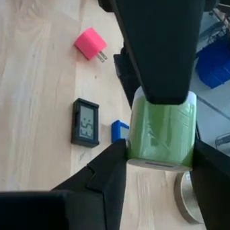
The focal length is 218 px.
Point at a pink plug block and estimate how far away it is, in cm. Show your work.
Position in the image: (90, 43)
Opposite edges: (84, 55), (102, 39)
Apparent size = √((102 - 84)² + (55 - 39)²) = 24 px
Actual size ≈ 4.0 cm
Distance = focal length · actual size / apparent size = 218 · 4.0 / 24 = 36.3 cm
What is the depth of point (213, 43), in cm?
309.2
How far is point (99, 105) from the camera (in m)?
0.338
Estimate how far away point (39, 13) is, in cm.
32.3
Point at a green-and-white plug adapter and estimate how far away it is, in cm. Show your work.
Position in the image: (163, 130)
Opposite edges: (130, 125), (195, 133)
Apparent size = √((195 - 130)² + (133 - 125)²) = 65 px
Actual size ≈ 2.6 cm
Distance = focal length · actual size / apparent size = 218 · 2.6 / 65 = 8.7 cm
